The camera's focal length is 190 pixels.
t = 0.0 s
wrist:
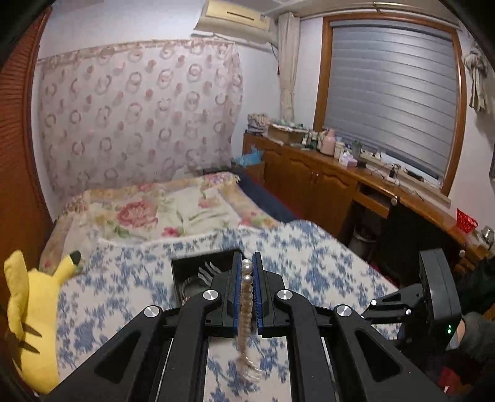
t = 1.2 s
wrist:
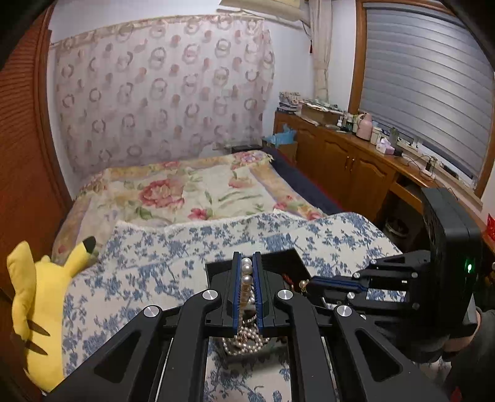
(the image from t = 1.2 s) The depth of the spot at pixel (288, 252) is 26.2cm.
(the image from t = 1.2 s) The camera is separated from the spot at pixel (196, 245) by 66.8cm.
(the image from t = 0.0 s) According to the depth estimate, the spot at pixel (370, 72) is 113.3cm from the camera.
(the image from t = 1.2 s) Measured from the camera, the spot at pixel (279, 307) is 7.6cm away.
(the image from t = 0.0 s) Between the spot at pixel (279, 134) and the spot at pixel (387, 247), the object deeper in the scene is the spot at pixel (279, 134).
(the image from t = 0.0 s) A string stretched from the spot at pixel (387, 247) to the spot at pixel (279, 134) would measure 145.6cm.
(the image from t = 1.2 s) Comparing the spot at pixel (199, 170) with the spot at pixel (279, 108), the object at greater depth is the spot at pixel (279, 108).
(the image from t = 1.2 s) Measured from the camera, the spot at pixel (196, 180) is 106.6cm away.
